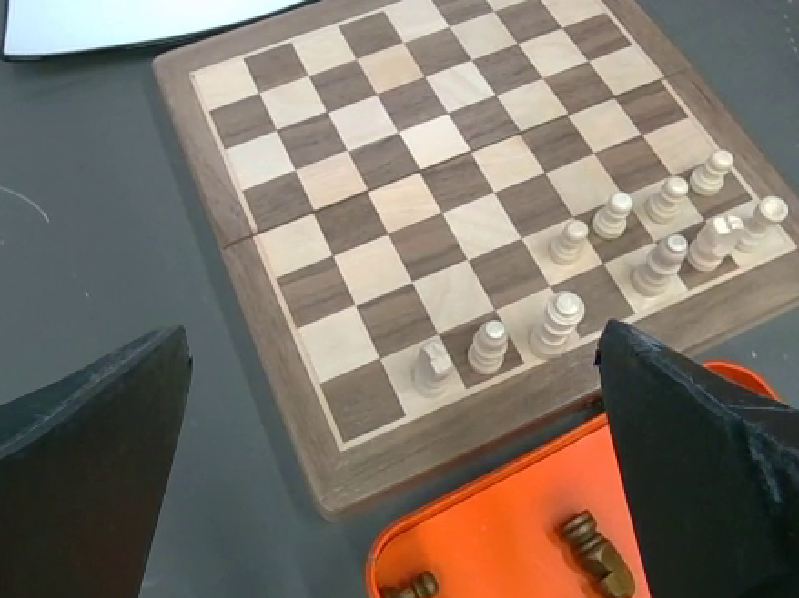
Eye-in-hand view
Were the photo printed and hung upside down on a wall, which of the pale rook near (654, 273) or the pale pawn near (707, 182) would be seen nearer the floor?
The pale pawn
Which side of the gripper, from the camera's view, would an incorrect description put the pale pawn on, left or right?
Left
